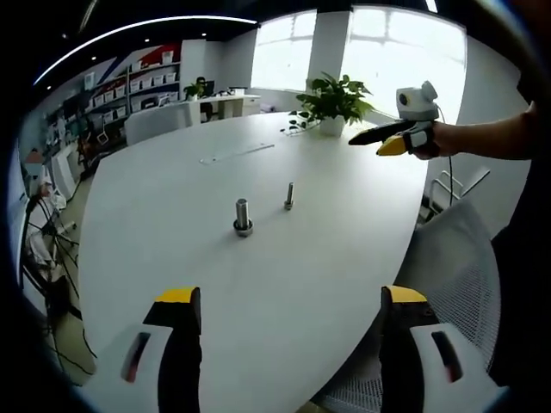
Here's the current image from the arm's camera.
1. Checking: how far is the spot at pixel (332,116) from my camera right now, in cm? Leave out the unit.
82.4
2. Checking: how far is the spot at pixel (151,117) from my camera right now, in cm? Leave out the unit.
73.9
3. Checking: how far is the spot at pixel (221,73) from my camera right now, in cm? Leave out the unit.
395.2
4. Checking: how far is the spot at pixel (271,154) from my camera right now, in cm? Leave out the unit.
61.3
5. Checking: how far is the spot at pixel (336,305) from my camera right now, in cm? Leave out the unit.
22.9
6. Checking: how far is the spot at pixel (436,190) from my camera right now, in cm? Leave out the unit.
115.2
